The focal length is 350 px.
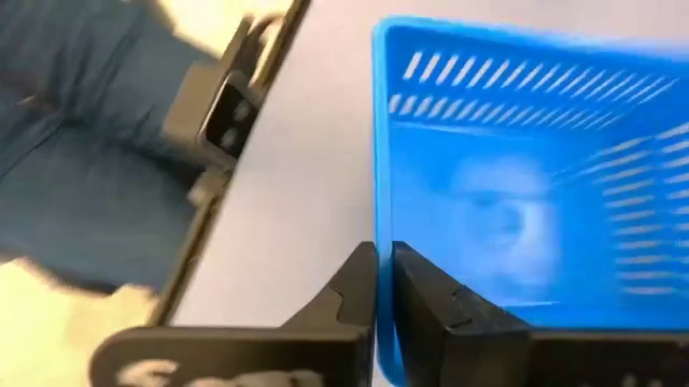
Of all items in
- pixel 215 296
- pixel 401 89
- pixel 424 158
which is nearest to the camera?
pixel 401 89

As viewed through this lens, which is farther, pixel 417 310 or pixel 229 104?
pixel 229 104

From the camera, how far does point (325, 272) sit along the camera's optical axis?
7.57 inches

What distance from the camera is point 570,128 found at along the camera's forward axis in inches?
7.17

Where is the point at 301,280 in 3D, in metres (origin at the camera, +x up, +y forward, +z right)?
(-0.047, 0.193, -0.024)

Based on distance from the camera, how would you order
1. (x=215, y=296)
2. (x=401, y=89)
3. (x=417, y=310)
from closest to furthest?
(x=417, y=310) → (x=401, y=89) → (x=215, y=296)

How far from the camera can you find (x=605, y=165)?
181 millimetres

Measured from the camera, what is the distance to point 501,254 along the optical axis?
16.9 cm

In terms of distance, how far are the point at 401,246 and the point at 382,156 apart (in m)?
0.027

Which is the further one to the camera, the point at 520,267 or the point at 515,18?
the point at 515,18

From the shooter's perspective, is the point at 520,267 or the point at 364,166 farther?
the point at 364,166

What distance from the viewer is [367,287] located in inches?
2.92

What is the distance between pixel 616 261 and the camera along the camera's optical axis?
0.172m

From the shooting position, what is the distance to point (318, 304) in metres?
0.066

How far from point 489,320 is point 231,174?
0.622 ft

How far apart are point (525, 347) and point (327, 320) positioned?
0.107 feet

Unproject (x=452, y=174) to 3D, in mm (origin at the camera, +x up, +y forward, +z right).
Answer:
(10, 176, 53)

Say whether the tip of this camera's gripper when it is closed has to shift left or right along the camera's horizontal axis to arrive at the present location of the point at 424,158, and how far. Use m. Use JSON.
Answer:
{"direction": "right", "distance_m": 0.029}

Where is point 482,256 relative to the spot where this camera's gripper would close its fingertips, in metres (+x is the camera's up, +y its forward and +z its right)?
(-0.011, 0.059, 0.055)

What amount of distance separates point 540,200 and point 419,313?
13.7cm

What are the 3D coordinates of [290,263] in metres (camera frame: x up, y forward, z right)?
(-0.039, 0.197, -0.031)

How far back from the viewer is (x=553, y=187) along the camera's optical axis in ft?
0.590

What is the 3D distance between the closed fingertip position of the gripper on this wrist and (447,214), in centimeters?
7.3

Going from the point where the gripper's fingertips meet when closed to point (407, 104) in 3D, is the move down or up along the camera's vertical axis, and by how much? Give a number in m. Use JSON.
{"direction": "up", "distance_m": 0.061}

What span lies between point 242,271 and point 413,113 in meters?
0.128

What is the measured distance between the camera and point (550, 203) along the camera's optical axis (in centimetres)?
17.8

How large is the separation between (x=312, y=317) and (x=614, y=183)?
18.7cm
